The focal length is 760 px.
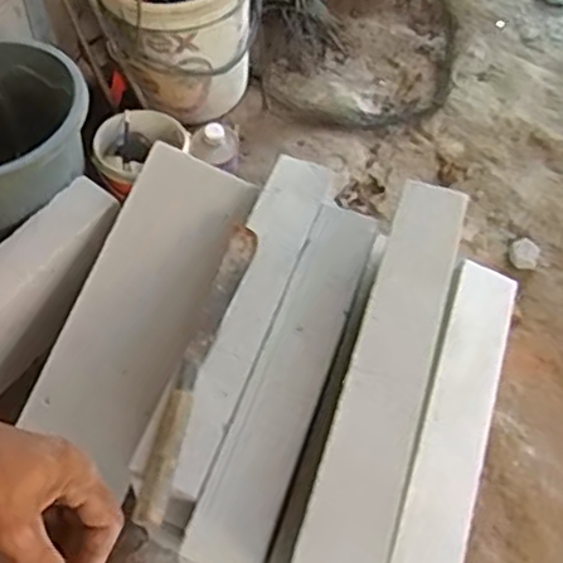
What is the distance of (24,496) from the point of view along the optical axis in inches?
16.48

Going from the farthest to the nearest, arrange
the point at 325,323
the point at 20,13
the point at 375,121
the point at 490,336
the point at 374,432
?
the point at 375,121
the point at 20,13
the point at 490,336
the point at 325,323
the point at 374,432

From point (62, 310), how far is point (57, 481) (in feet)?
2.90

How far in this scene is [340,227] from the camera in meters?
1.23

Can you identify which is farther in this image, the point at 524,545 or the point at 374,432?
the point at 524,545

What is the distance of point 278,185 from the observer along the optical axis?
4.215 feet

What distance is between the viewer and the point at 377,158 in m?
1.68

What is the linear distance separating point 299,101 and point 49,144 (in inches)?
27.90

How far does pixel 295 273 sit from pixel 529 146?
2.654 ft

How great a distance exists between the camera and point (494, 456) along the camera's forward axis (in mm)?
1400

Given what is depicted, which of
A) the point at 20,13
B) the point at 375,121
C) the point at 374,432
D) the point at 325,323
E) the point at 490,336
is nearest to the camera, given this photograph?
the point at 374,432

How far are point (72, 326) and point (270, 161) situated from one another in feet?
2.11

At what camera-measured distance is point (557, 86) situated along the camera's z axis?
5.896ft

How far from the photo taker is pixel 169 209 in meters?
1.26

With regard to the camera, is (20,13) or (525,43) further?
(525,43)

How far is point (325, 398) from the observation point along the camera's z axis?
106.1 cm

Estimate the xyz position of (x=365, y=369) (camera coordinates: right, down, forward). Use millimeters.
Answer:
(108, 114, 1018)

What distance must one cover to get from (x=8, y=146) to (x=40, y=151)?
0.748 feet

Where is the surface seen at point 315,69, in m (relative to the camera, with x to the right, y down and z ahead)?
(0.081, -0.508, 1.798)

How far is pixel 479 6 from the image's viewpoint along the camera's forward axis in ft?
6.25

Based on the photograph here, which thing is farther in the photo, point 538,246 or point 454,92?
point 454,92

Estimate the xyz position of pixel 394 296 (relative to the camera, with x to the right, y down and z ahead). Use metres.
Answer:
(0.152, 0.019, 1.055)

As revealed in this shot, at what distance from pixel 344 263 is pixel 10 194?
1.992 ft
